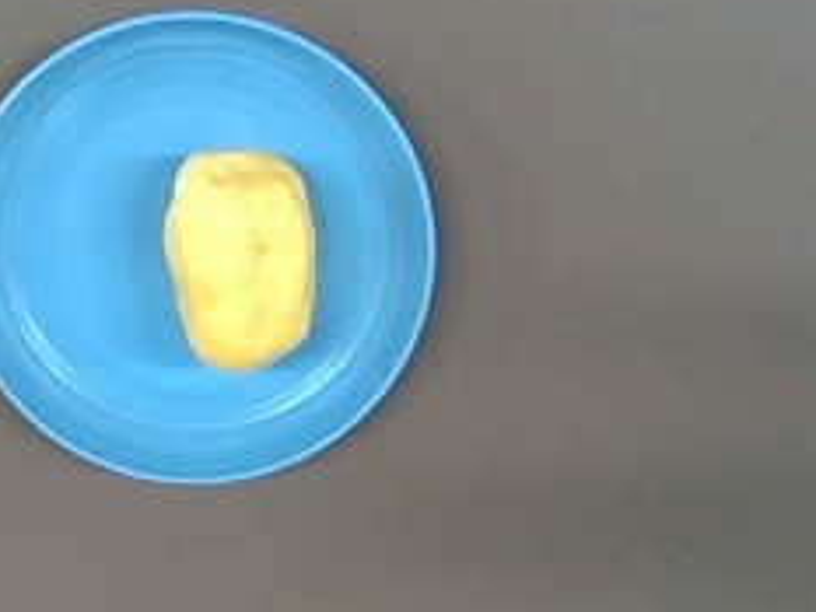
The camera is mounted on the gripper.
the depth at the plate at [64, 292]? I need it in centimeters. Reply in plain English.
The plate at [64, 292] is at a depth of 57.9cm.
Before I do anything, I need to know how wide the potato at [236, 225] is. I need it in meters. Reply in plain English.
The potato at [236, 225] has a width of 0.057m.
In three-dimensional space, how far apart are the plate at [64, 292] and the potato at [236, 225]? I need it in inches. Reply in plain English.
The Euclidean distance from the plate at [64, 292] to the potato at [236, 225] measures 3.7in.
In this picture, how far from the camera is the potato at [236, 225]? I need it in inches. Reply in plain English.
Looking through the camera, the potato at [236, 225] is about 20.7in away.
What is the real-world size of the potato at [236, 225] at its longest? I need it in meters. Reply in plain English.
Judging from the image, the potato at [236, 225] is about 0.086m long.
